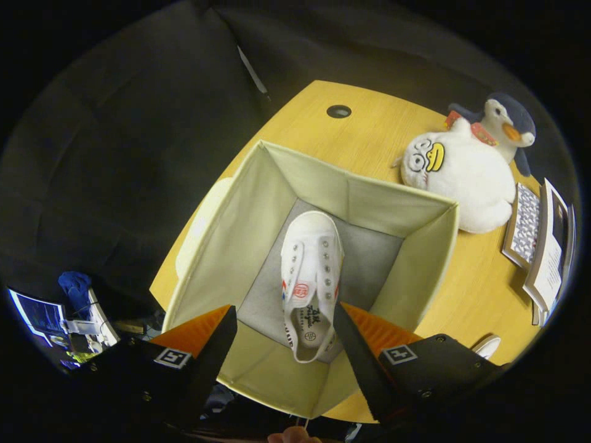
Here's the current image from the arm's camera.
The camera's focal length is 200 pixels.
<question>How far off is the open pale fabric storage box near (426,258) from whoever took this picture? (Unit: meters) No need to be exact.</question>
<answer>0.15</answer>
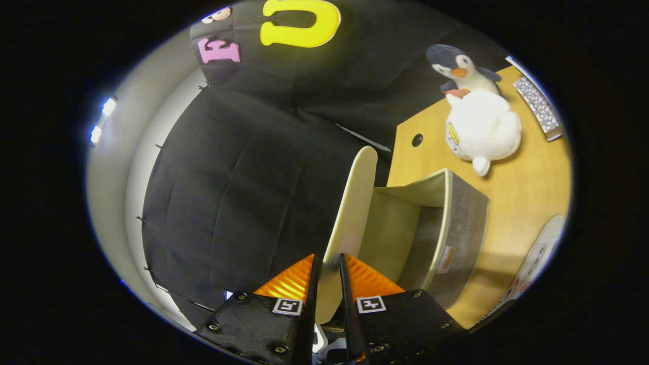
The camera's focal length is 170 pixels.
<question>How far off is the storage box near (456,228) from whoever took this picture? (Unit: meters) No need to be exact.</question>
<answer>0.15</answer>
